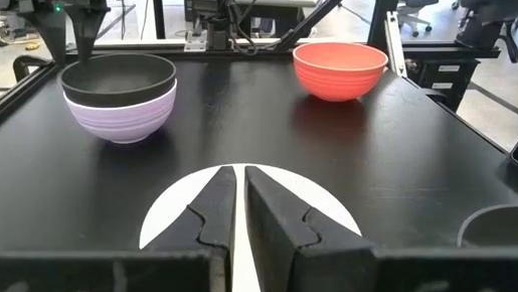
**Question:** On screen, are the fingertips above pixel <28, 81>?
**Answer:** No.

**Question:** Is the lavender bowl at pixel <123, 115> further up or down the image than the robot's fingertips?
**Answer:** The lavender bowl at pixel <123, 115> is further up in the image.

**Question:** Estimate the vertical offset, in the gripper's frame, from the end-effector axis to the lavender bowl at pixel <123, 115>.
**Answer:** Move the gripper 2.7 in down.

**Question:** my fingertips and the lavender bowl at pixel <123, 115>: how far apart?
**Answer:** 12.4 in in a straight line.

